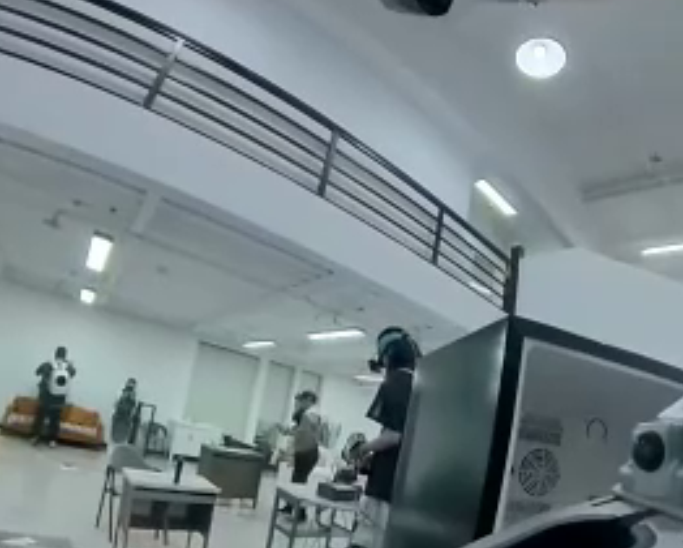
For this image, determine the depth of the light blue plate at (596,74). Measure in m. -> The camera can't see the light blue plate from here.
The dark cabinet at (548,424) and pixel (392,48): which of them is farther from the lens? -> pixel (392,48)
